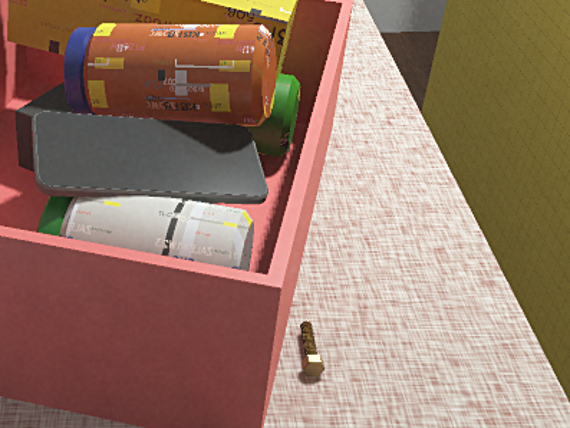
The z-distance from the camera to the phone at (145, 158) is 578 mm.
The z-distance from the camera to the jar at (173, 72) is 607 mm.
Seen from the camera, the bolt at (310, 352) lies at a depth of 570 mm.
